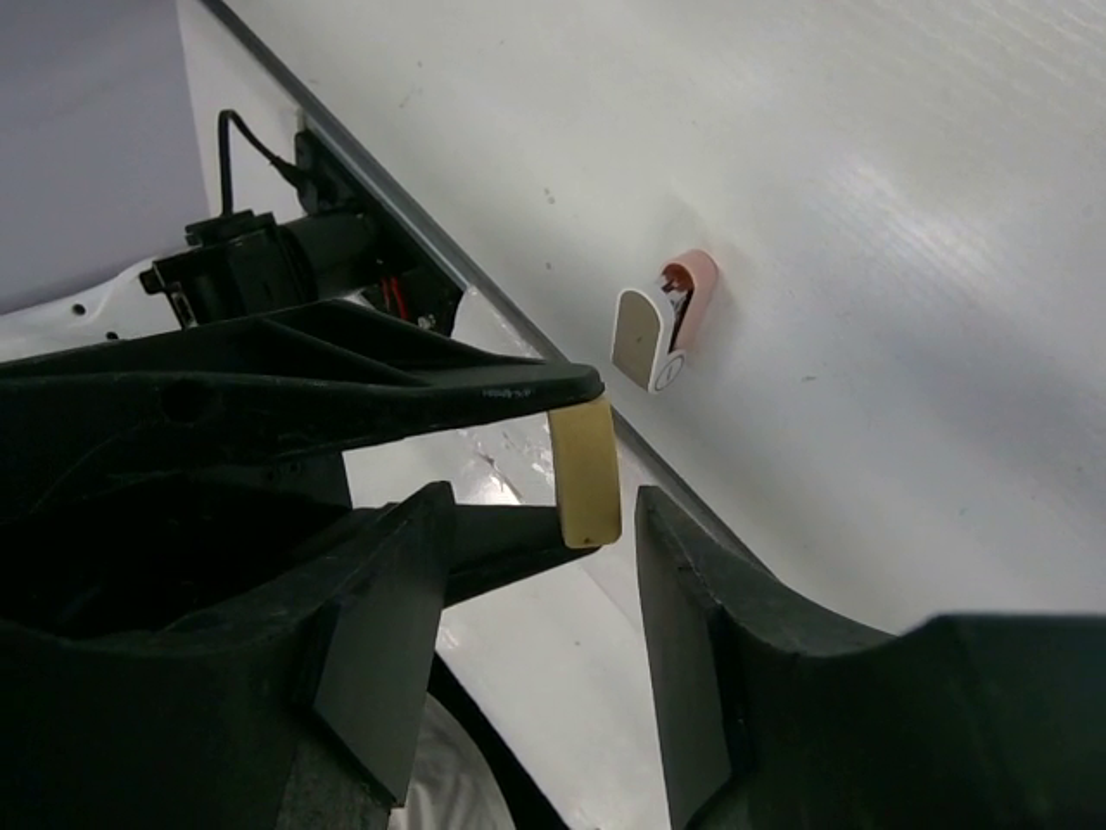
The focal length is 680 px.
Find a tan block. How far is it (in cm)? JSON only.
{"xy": [584, 476], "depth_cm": 14.6}
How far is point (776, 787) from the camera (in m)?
0.057
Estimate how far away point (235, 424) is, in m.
0.124
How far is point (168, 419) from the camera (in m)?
0.119
